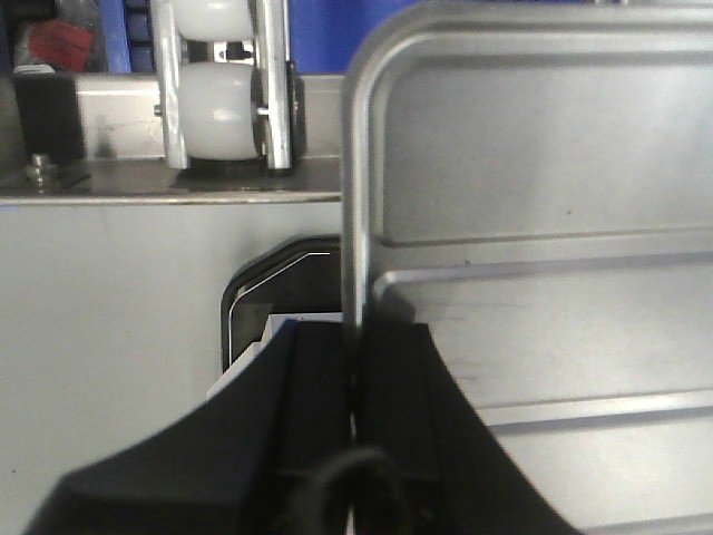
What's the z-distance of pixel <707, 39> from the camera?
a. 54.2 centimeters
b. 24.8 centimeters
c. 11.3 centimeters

c

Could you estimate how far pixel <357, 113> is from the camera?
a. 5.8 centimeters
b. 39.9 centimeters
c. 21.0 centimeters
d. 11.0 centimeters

d

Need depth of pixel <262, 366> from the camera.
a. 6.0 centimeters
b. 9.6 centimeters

b

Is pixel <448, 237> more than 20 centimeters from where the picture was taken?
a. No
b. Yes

a

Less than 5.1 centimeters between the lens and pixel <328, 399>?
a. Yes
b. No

b

